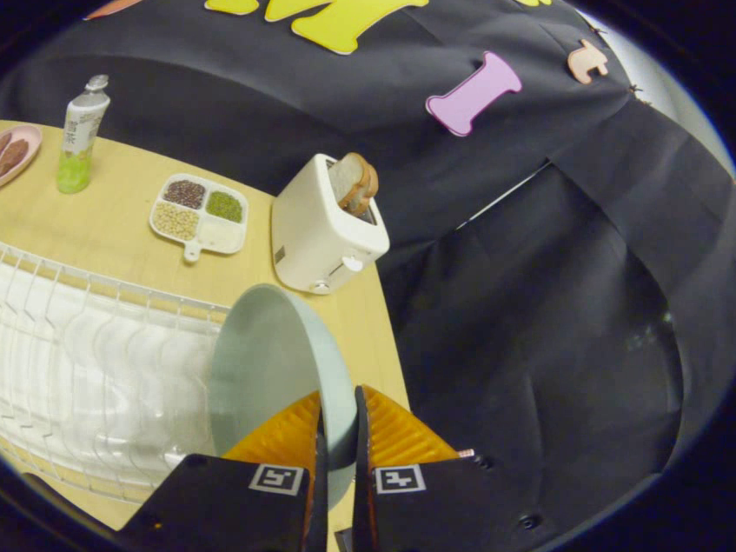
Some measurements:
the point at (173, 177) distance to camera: 16.3 in
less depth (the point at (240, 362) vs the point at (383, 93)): the point at (240, 362)
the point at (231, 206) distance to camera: 18.9 in
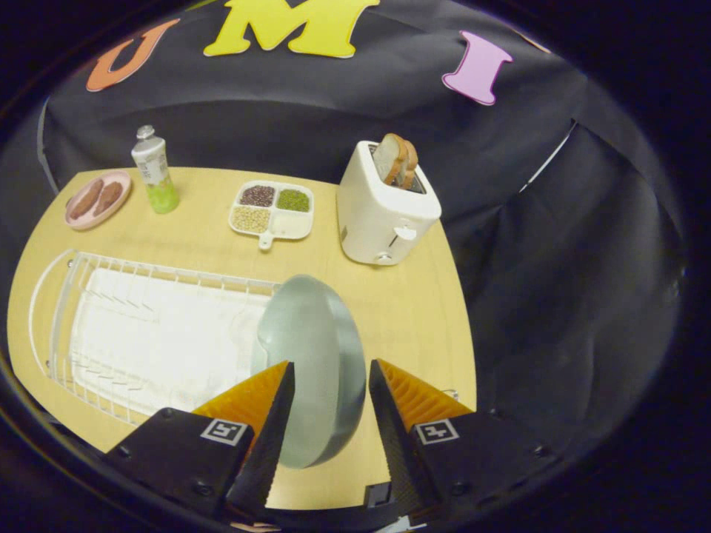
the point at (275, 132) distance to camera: 18.6 in
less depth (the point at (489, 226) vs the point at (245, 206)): the point at (245, 206)
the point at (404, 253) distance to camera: 16.5 in
